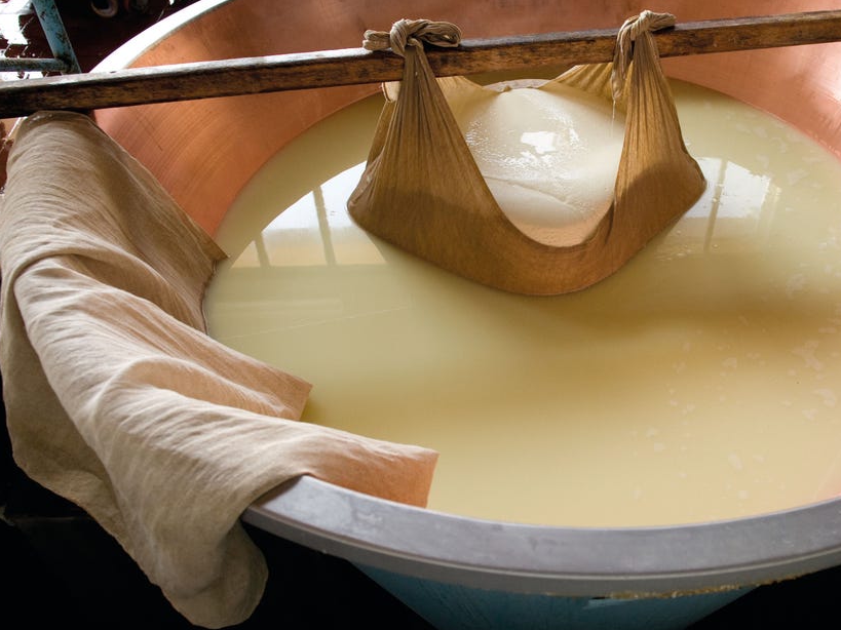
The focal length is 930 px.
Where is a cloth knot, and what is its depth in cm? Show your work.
Position in the image: (413, 36)
Edges: (364, 41), (461, 32)
Span in pixels = sqrt((461 - 364)^2 + (41 - 32)^2) = 97 px
True span: about 14.7 cm
Depth = focal length * true span / span in pixels = 930 * 14.7 / 97 = 140.9 cm
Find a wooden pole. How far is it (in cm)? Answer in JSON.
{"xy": [468, 56], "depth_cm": 143.5}
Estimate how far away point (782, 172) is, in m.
1.828
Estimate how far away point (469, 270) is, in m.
1.572
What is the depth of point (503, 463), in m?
1.310
